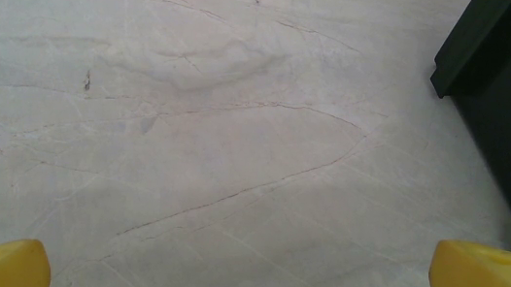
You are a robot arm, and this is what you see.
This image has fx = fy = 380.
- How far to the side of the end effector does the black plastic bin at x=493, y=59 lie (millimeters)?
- right 111 millimeters
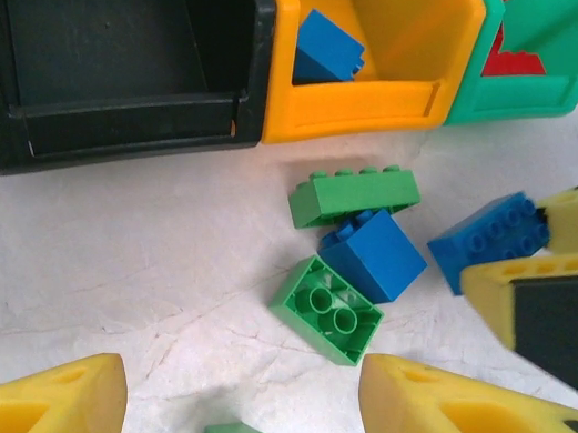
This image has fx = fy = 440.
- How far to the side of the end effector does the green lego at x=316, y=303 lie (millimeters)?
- right 38 millimeters
